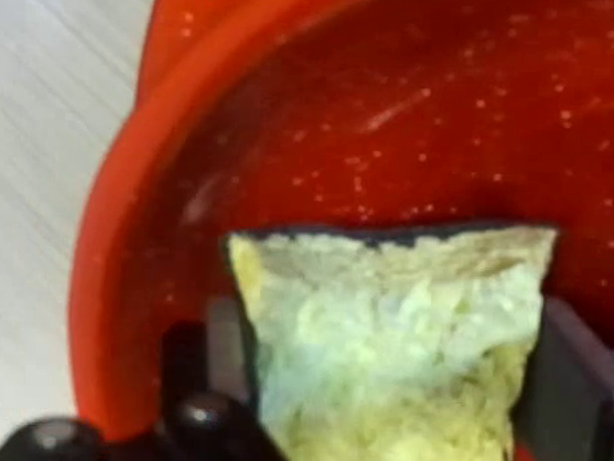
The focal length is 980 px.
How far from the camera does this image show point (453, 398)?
158mm

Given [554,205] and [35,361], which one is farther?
[35,361]

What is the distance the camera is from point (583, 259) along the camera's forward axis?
6.80 inches

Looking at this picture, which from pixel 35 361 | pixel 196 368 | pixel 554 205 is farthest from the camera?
pixel 35 361

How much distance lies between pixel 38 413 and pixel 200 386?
142mm

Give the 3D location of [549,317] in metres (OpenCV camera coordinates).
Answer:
(0.038, 0.014, 0.161)

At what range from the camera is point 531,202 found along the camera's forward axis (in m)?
0.171

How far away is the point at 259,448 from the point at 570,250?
0.253 feet

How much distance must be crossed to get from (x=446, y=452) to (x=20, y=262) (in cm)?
13.0

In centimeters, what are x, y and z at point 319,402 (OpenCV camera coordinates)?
(0.2, 2.7, 15.6)

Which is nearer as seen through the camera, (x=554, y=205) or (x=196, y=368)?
(x=196, y=368)

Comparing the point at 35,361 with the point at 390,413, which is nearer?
the point at 390,413

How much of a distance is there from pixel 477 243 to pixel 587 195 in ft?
0.074

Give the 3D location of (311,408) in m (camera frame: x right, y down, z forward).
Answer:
(0.000, 0.028, 0.156)

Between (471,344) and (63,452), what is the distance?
0.071 m

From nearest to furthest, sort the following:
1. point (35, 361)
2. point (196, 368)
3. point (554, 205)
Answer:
point (196, 368) < point (554, 205) < point (35, 361)

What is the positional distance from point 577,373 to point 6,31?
14.3 cm

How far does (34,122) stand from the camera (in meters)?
0.222

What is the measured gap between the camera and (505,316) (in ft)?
0.518

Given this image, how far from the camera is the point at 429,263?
0.157 m

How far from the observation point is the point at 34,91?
0.717ft

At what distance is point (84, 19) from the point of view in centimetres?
20.3

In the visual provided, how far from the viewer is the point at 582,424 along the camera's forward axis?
0.143 meters
